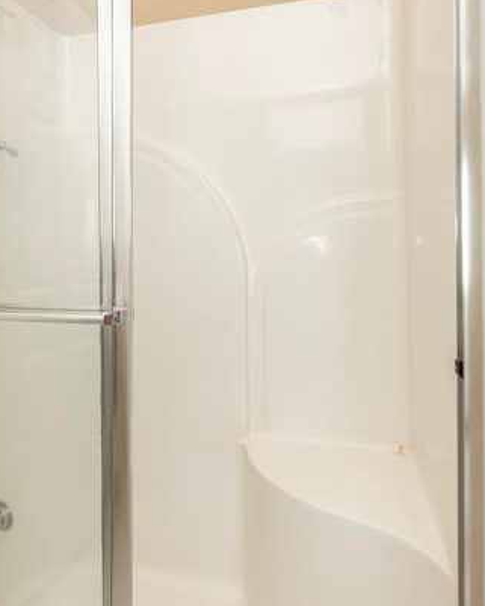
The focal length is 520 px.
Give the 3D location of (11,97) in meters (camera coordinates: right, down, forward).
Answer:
(-0.47, -0.41, 1.04)

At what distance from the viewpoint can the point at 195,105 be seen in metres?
1.71

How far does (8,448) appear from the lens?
40.9 inches

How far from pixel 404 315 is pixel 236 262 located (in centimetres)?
51

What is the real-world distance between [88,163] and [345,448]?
1115 millimetres

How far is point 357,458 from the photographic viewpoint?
1.52 meters

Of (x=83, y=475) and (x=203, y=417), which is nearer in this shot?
(x=83, y=475)

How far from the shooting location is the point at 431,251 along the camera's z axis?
125 cm

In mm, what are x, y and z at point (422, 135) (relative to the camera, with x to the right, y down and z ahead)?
(410, -383, 1343)

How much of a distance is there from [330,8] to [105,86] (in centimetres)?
105

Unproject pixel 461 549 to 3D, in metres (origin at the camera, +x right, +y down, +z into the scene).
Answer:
(0.30, 0.35, 0.74)

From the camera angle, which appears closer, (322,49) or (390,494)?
(390,494)

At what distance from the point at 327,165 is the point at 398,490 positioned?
930mm

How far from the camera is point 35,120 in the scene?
1.02 meters

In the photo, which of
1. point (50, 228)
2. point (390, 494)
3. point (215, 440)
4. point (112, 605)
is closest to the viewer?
point (112, 605)

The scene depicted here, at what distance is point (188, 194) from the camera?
168cm

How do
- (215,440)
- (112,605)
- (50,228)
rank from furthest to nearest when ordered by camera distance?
(215,440), (50,228), (112,605)

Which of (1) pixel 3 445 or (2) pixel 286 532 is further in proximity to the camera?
(2) pixel 286 532

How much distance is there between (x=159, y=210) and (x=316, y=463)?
0.91 meters

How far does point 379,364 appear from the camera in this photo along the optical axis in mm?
1575

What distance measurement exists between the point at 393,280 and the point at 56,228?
989 millimetres

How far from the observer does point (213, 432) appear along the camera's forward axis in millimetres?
1626

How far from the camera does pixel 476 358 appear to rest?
2.47 ft
